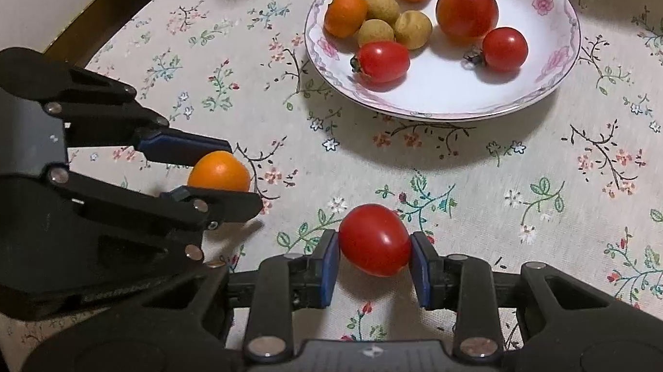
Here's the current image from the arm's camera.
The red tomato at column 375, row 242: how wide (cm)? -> Approx. 3.0 centimetres
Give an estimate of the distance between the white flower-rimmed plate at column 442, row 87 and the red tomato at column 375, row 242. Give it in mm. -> Approx. 122 millimetres
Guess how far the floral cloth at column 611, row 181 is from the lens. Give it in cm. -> Approx. 17.5 centimetres
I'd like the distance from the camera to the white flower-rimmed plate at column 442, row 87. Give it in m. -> Approx. 0.218 metres
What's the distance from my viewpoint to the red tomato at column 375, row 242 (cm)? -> Approx. 13.2 centimetres
